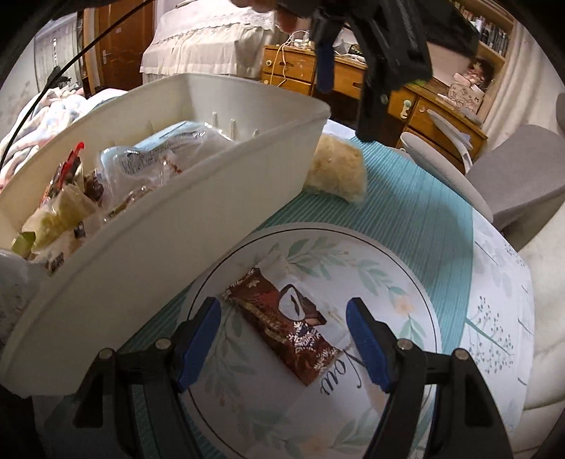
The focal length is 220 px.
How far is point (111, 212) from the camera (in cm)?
12.5
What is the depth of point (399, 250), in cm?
18.4
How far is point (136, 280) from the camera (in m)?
0.089
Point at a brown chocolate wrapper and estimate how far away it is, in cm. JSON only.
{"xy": [283, 323], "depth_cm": 12.5}
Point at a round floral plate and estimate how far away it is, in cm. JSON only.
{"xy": [392, 268], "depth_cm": 17.1}
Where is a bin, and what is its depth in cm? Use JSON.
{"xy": [198, 226], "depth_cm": 10.7}
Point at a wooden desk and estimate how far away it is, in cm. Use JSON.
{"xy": [417, 102], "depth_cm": 62.6}
